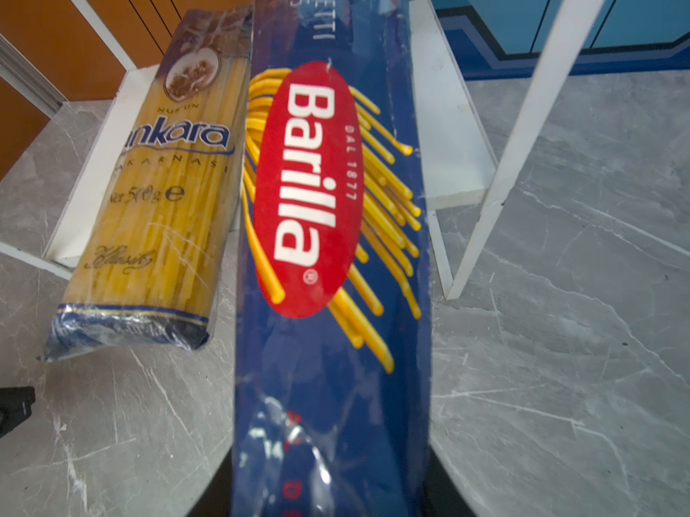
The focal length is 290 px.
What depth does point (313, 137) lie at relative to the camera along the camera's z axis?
3.24 inches

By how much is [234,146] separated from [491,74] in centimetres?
44.1

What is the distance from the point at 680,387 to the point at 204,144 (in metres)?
0.395

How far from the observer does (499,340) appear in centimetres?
27.8

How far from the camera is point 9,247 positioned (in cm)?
16.5

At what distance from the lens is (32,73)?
1.872ft

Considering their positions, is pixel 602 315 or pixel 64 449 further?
pixel 64 449

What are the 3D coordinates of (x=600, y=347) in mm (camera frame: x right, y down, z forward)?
(225, 73, 263)

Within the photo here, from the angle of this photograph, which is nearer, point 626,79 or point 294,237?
point 294,237

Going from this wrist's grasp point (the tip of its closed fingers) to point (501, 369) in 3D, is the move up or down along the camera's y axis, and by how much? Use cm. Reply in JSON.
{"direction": "down", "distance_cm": 4.4}

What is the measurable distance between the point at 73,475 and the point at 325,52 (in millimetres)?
421

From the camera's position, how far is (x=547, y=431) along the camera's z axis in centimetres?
24.4

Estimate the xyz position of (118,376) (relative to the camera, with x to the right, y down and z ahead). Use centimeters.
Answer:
(-25.6, 12.4, 32.3)

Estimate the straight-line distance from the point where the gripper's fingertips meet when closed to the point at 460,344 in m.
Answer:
0.218

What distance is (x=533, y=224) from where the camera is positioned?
32.2 cm

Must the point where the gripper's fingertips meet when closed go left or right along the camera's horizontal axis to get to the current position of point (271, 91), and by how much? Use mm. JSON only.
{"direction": "left", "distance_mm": 21}

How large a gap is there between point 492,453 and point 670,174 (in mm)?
339

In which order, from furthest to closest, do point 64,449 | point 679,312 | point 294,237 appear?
point 64,449, point 679,312, point 294,237

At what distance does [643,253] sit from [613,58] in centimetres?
29.1

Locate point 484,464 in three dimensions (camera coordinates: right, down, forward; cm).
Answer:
(11.2, 15.6, 24.1)

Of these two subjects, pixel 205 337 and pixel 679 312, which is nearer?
pixel 205 337

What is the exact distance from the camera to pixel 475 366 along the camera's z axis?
0.272 metres

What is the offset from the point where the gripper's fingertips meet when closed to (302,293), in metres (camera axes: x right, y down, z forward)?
(-0.007, -0.042, -0.033)

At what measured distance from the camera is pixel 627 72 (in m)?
0.395

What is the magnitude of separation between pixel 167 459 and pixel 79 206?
22.9 centimetres

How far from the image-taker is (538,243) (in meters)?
0.312

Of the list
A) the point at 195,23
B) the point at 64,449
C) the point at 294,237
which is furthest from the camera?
the point at 64,449
